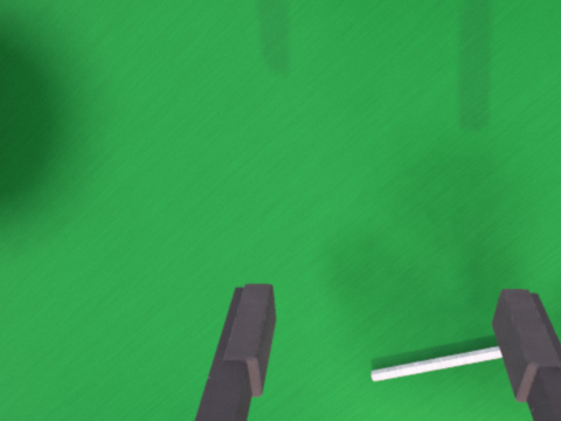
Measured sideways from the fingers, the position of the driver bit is 0.021 m right.
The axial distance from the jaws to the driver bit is 0.019 m.
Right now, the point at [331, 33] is 0.105 m from the gripper tips.
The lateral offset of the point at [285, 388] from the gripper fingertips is 0.034 m left.
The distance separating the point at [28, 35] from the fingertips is 0.195 m.
